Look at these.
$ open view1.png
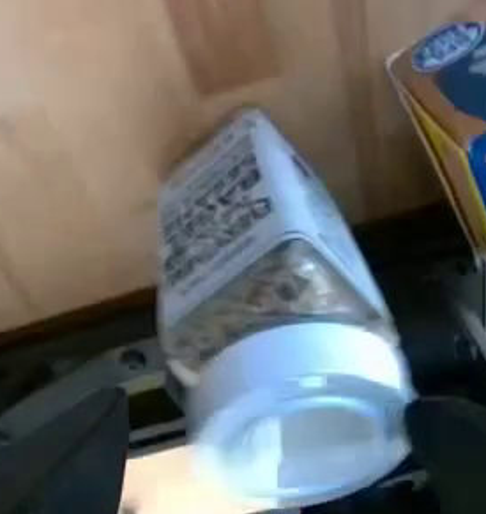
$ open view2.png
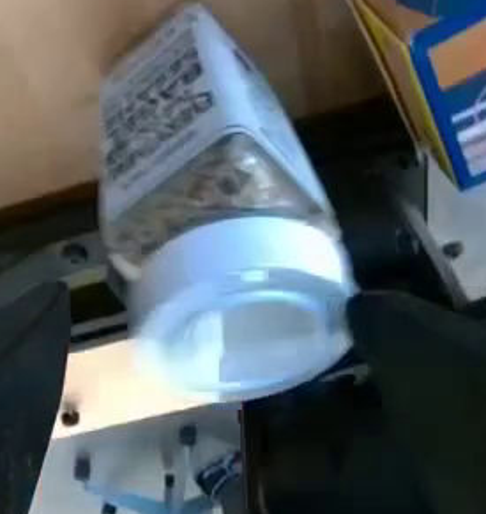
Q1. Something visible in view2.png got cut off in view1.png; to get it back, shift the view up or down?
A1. Down

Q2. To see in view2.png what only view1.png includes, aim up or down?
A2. Up

